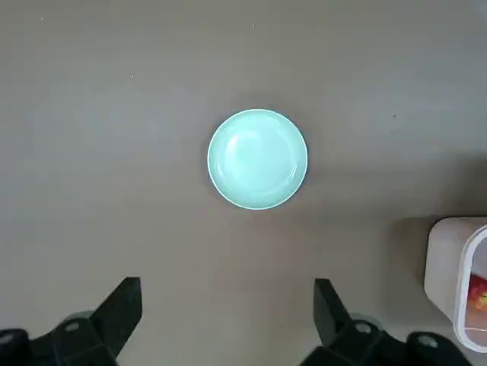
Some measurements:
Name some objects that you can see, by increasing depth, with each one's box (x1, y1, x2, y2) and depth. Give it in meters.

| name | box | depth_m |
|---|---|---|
| white plastic container | [425, 217, 487, 353] | 0.518 |
| light green plate | [208, 109, 307, 210] | 0.604 |

